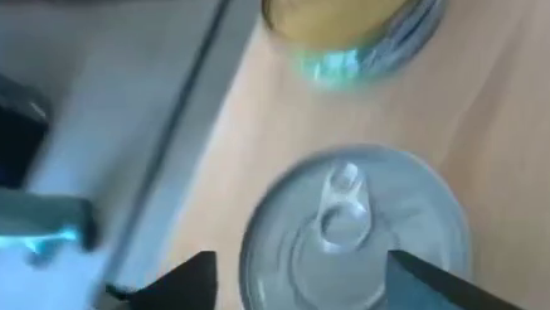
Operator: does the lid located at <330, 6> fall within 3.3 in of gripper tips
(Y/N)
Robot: N
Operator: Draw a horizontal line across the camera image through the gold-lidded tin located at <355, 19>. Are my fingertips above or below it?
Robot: below
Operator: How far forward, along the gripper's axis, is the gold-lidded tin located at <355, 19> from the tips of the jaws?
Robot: 100 mm
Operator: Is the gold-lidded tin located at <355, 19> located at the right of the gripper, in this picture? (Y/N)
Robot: Y
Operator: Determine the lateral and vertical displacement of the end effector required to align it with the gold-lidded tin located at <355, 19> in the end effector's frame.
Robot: right by 28 mm, then up by 69 mm
